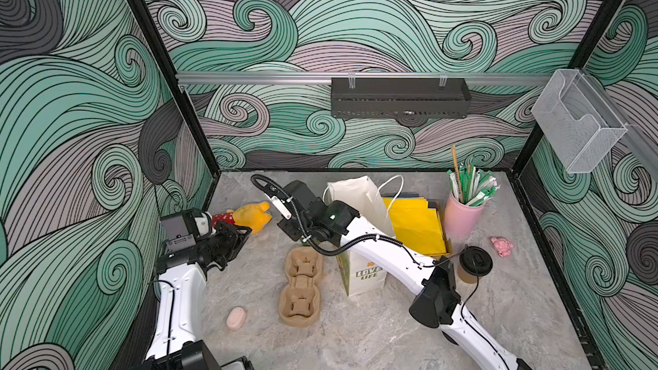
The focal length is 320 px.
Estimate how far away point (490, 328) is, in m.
0.852
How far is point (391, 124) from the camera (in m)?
1.137
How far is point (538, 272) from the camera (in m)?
0.966
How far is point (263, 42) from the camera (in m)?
0.905
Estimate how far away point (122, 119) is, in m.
0.780
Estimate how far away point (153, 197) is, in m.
0.902
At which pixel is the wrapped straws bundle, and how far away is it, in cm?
(472, 186), 96.3 cm
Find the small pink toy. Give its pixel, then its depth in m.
(503, 247), 0.974 m
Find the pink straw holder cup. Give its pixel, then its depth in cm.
(461, 220), 101.6 cm
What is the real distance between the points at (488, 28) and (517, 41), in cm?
10.0
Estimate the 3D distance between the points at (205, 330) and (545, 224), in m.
1.129
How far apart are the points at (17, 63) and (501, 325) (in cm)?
117.2
